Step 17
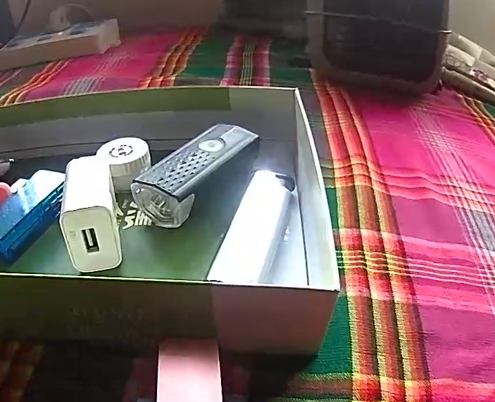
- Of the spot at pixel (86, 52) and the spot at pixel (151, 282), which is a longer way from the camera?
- I think the spot at pixel (86, 52).
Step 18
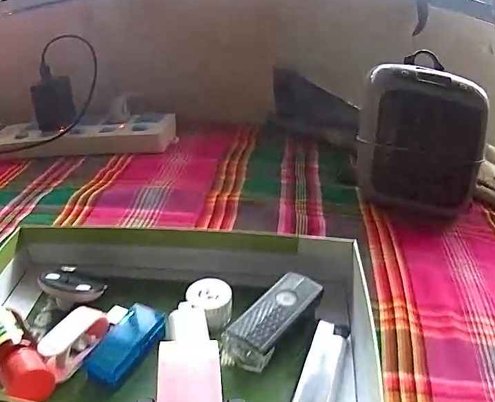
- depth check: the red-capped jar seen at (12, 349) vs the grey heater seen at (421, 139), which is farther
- The grey heater is more distant.
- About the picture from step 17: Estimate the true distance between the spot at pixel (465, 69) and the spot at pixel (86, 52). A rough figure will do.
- Around 39 cm.
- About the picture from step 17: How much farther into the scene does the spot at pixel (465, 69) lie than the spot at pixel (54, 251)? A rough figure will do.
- That's about 21 cm.
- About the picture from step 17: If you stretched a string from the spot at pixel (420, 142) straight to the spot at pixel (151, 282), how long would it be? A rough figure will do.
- They're about 23 cm apart.
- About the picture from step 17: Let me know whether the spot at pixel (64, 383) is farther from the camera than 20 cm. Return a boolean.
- false
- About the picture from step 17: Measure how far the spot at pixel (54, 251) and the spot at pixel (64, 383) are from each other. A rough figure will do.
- I get 7 cm.
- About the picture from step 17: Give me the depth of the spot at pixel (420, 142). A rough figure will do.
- 28 cm, roughly.
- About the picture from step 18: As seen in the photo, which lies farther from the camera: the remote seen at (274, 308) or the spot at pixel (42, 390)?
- The remote seen at (274, 308), I'd say.
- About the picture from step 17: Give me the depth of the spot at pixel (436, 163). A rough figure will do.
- About 25 cm.
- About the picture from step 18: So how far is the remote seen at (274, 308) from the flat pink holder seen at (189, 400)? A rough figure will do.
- I'd say 13 cm.
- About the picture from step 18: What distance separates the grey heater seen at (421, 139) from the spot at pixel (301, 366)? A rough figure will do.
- Around 23 cm, point to point.
